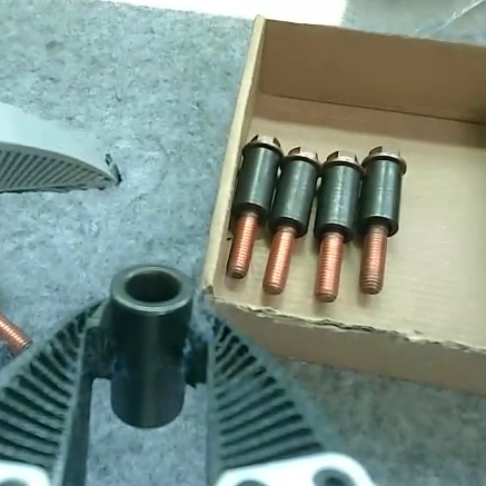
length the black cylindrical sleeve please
4.2 cm.
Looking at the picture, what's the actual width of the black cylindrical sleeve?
1.7 cm.
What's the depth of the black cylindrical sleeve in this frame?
11.2 cm.
